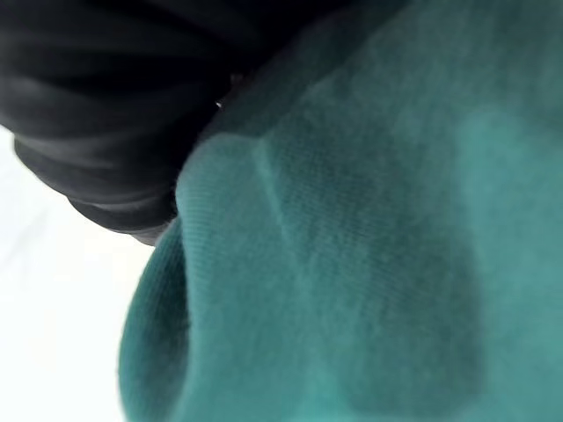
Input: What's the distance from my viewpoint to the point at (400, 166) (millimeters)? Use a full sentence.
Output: Relative to the camera, the point at (400, 166) sits at a depth of 48mm.
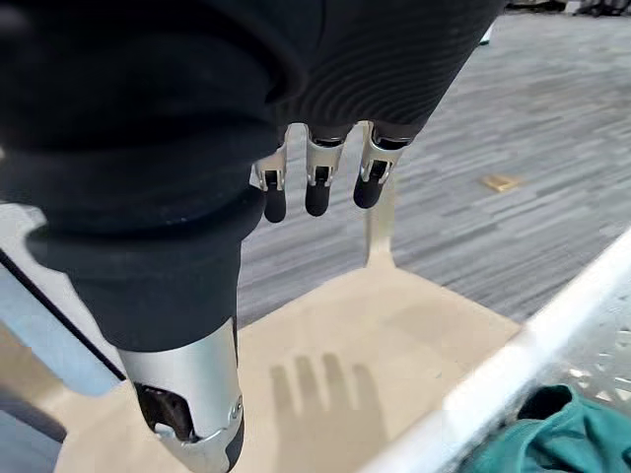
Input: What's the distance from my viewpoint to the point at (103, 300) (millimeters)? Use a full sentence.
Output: Relative to the camera, the point at (103, 300) sits at a depth of 55mm.
